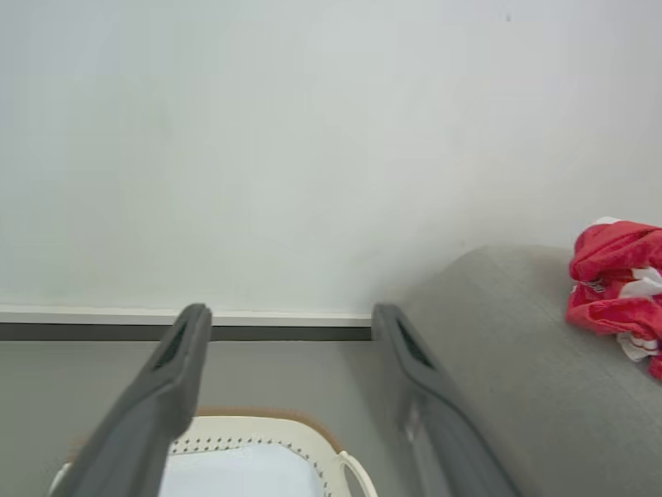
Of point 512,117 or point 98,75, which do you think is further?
point 512,117

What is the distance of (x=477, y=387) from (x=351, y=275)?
28.8cm

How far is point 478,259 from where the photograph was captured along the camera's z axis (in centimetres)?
62.9

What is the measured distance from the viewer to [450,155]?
673 mm

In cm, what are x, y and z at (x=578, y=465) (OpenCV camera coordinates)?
(25.9, 22.7, 43.0)

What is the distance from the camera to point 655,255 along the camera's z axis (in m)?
0.46

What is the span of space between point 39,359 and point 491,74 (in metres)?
0.78

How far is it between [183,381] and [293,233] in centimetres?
57.0

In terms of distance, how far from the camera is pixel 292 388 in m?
0.69

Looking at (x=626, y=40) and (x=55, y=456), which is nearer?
(x=55, y=456)

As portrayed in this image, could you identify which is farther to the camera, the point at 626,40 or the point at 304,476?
the point at 626,40

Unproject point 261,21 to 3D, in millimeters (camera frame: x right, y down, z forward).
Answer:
(-79, -254, 466)

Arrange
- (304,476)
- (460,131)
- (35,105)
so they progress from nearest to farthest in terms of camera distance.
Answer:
(35,105) < (304,476) < (460,131)

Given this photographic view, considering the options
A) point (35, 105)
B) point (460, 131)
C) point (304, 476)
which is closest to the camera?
point (35, 105)

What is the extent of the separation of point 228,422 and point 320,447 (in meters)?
0.12

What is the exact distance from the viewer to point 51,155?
451mm

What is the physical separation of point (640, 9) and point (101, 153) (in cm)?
77.4

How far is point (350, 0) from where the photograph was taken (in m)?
0.49

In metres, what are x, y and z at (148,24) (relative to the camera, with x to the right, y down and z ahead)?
(-0.193, -0.239, 0.423)

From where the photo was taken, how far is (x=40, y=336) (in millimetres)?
569

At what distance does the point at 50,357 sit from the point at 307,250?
439 mm

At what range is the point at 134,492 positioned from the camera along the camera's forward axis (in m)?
0.06

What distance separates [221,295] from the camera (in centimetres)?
66.3
